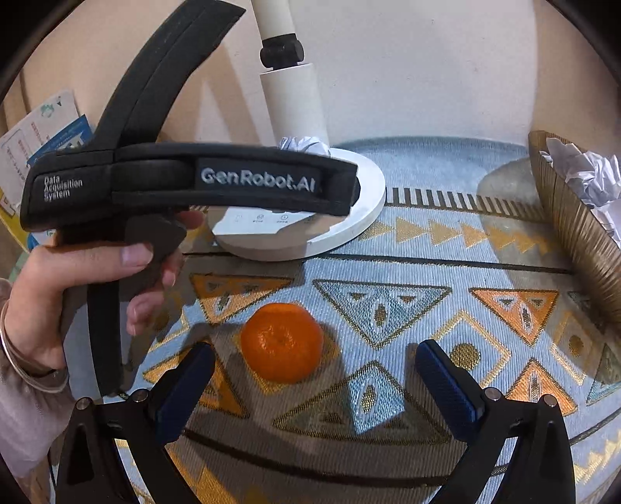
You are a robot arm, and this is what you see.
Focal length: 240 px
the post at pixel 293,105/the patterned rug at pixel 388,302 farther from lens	The post.
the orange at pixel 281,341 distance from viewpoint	9 cm.
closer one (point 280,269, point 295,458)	Point 295,458.
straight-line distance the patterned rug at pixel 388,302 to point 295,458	10 cm.
